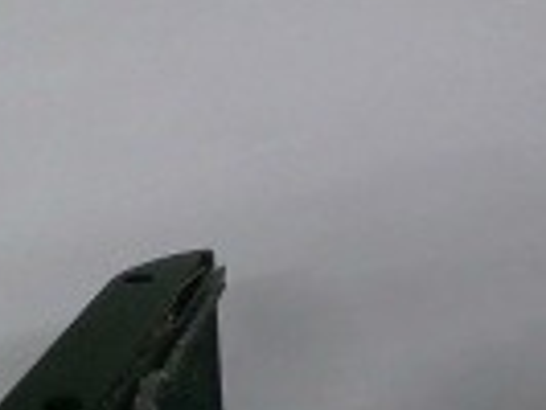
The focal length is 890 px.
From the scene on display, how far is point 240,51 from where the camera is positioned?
0.524 ft

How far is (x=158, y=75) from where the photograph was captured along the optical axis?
0.516 feet

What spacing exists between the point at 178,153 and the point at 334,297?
0.118 ft

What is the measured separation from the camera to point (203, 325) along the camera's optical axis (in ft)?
0.299

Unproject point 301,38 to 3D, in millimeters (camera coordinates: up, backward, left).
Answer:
(29, -161, -6)

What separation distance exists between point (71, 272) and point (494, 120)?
0.072 meters

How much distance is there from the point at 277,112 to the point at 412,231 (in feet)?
0.104

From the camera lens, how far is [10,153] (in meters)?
0.150

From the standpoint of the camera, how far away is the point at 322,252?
13.7cm

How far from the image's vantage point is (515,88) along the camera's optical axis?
153 millimetres

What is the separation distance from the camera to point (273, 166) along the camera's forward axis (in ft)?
0.480

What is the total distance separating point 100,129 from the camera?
0.497 ft

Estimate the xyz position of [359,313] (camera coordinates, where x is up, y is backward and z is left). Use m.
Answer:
(-0.016, -0.131, -0.013)

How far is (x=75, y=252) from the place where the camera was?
13.9 cm

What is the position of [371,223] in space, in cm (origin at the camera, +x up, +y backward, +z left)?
(-0.3, -14.0, -1.6)
